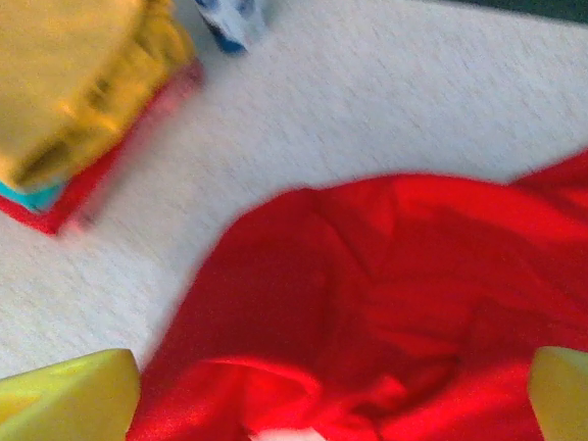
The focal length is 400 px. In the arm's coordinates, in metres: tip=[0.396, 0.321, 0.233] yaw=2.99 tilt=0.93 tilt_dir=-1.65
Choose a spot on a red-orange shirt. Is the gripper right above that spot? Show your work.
Red-orange shirt: at (112, 160)
Where the gripper would land: (360, 402)
Offset right in the picture ≈ -0.221 m
Offset up in the picture ≈ 0.207 m
Picture right, in the arm's axes = (cos(yaw), sin(yaw)) = (cos(2.99), sin(2.99)) = (-0.989, 0.151)
Picture up, in the arm's axes = (-sin(yaw), cos(yaw)) = (-0.151, -0.989)
Move = offset right × picture right + offset up × picture up = -0.221 × (-0.989, 0.151) + 0.207 × (-0.151, -0.989) = (0.187, -0.238) m
New position = tip + move = (0.396, 0.321) + (0.187, -0.238) = (0.583, 0.083) m
Length of the move = √(0.187² + (-0.238)²) = 0.303 m
Lined up (within 0.02 m)? 0.303 ≥ 0.02, so no
